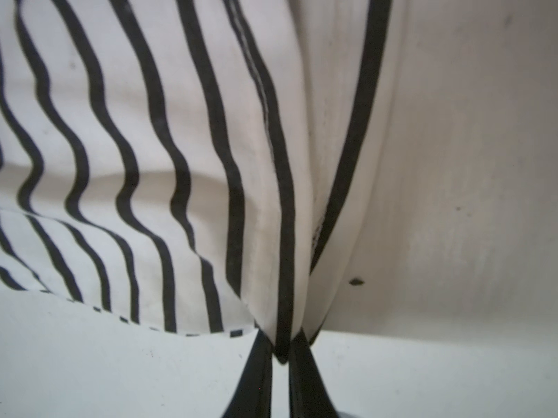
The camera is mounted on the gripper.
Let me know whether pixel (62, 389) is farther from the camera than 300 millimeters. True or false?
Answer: False
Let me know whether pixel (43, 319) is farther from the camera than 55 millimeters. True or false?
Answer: True
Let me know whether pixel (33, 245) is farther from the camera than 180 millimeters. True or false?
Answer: False
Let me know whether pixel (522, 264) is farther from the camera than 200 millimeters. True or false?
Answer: False
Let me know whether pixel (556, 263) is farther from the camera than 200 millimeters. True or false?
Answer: False
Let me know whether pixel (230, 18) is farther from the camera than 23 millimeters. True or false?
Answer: True
